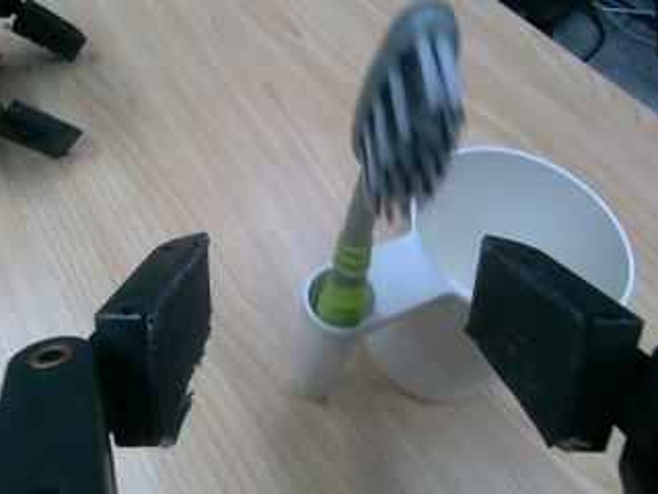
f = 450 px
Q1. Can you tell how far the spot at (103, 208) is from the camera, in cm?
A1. 24.8

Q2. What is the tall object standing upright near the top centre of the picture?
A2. It is a toothbrush with its bristles at the top.

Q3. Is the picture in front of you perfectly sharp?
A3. No, it is somewhat soft, with visible blur near the top centre.

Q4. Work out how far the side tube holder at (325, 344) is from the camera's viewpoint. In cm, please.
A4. 13.7

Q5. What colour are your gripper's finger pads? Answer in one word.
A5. Black

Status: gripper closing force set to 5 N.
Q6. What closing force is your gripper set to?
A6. 5 N

